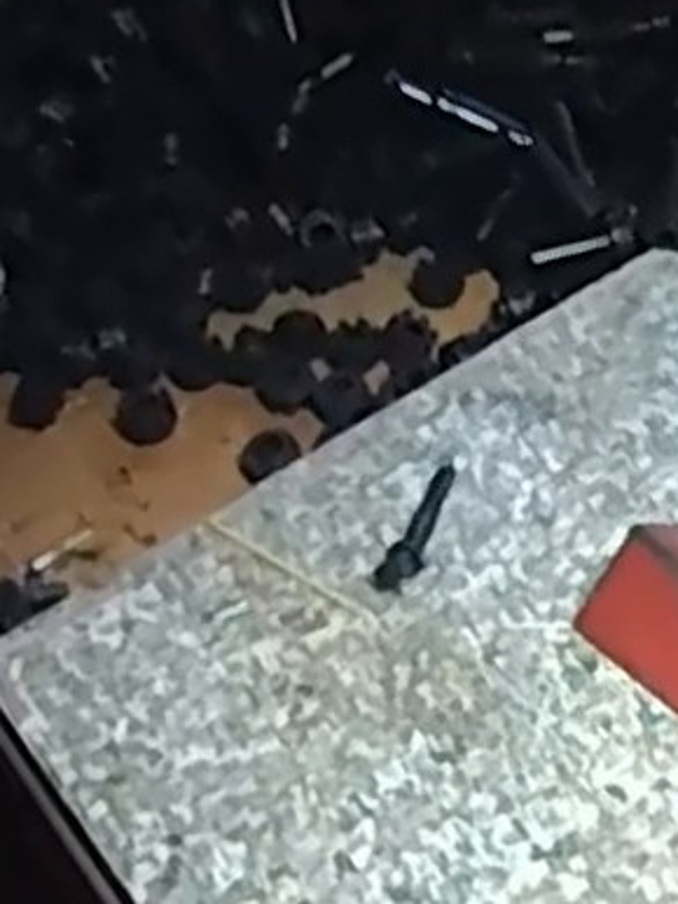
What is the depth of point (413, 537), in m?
0.45
